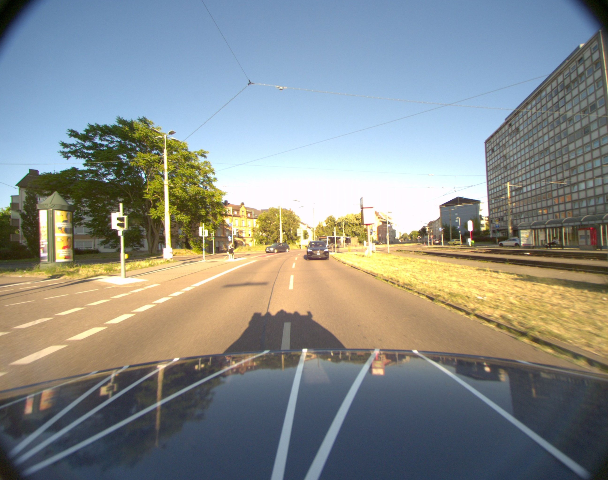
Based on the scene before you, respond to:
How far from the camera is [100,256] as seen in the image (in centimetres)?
2745

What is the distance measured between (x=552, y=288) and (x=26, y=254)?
59525mm

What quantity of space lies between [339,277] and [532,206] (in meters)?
62.7

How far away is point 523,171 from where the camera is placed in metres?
49.8

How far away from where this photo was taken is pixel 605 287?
6.21m

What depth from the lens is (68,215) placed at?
14.8 metres

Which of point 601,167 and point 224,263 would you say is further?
point 601,167

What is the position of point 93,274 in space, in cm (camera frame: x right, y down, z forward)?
(-1209, 182, 1216)

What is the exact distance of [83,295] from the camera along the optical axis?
7437 millimetres

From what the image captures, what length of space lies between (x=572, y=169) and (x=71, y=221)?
68.7 m

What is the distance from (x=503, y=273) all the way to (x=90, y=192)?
38.2 m

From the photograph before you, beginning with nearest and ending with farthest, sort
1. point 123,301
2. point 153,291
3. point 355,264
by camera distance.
point 123,301 → point 153,291 → point 355,264

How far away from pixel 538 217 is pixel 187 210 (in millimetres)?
69479

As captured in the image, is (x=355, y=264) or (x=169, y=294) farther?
(x=355, y=264)

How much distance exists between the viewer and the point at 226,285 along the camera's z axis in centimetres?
850

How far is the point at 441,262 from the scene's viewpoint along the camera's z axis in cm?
1463

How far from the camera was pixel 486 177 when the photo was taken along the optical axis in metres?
66.2

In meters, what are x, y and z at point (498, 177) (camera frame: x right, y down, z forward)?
(54.53, -18.28, 60.15)

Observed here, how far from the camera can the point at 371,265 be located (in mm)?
13327

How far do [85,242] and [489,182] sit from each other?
338ft

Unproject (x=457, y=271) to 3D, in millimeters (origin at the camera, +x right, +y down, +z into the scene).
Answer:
(7737, 1455, 10883)

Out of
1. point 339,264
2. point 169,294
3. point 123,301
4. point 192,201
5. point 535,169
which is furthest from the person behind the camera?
point 535,169

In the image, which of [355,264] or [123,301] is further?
[355,264]
